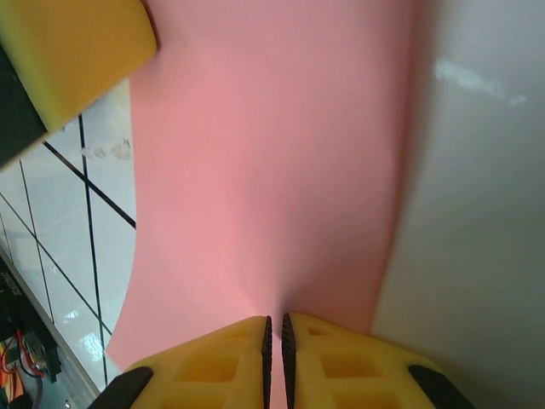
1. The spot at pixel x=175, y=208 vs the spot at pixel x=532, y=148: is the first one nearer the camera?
nope
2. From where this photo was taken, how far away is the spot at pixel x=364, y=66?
6.0 cm
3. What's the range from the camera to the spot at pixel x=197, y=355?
7.0 cm
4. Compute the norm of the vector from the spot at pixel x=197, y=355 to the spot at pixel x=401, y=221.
4.9 cm
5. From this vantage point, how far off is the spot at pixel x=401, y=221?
6.5 cm
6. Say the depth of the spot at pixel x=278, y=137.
7.8 cm
